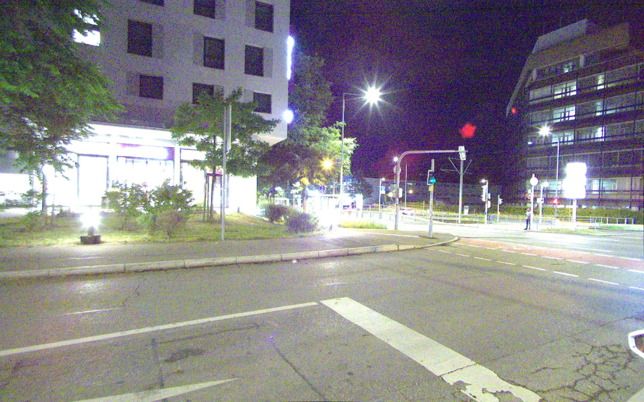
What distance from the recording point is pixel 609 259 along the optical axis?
9497 millimetres

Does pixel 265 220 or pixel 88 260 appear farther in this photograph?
pixel 265 220

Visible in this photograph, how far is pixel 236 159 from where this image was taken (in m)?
13.3

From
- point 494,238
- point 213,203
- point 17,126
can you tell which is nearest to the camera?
point 17,126

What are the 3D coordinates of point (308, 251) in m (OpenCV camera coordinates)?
(-0.41, 1.19, 8.54)

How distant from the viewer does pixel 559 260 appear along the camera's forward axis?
29.6 ft

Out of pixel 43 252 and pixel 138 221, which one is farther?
pixel 138 221

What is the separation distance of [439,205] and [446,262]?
221 feet

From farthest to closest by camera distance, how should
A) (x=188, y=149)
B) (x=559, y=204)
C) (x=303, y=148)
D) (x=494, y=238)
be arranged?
1. (x=559, y=204)
2. (x=303, y=148)
3. (x=188, y=149)
4. (x=494, y=238)

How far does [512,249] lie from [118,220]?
45.6 feet

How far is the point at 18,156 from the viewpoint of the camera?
827 cm

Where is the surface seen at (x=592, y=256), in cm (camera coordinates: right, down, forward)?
(803, 152, 988)

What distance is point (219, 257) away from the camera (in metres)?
7.22

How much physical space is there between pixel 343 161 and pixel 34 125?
26.6 metres

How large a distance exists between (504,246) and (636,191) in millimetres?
51038

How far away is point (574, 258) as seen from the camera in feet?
30.8

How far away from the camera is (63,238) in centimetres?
818

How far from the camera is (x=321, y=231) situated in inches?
477

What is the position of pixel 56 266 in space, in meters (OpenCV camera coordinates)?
(-4.69, 1.06, 5.78)

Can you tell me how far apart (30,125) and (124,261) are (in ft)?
18.2

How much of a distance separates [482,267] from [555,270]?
160 cm

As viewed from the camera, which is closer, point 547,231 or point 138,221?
point 138,221

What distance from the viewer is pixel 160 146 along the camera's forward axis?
1909 centimetres
